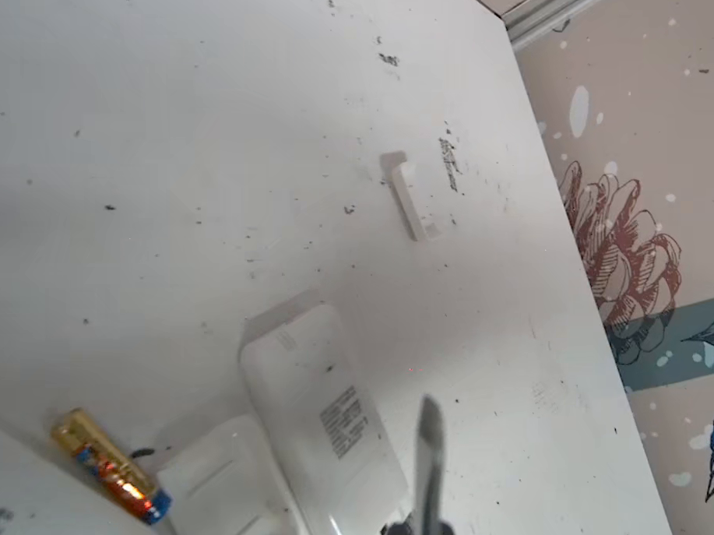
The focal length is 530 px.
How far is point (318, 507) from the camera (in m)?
0.215
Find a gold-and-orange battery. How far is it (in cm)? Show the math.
Position in the image: (79, 434)
Edges: (62, 419), (161, 517)
Size in pixels = √((161 − 62)² + (517 − 419)²) = 139 px
True size ≈ 4.2 cm
Depth = focal length × true size ÷ size in pixels = 530 × 4.2 ÷ 139 = 16.0 cm
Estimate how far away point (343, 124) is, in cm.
33.5
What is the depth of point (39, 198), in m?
0.177
